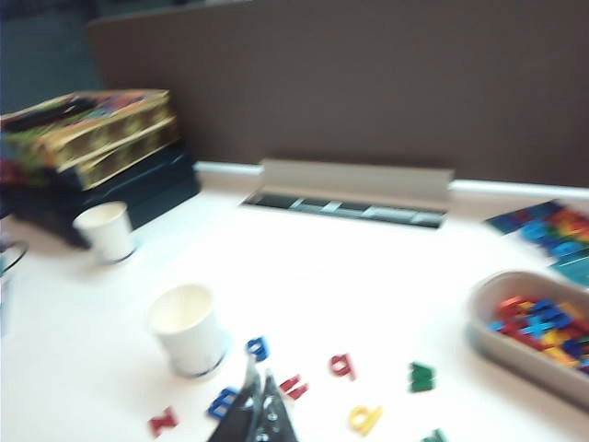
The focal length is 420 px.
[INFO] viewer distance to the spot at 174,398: 43.0 cm.
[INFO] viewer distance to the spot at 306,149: 81.2 cm.
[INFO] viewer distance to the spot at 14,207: 84.8 cm.
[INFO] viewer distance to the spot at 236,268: 61.5 cm.
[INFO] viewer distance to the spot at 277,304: 53.2 cm.
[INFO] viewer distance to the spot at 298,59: 72.0 cm.
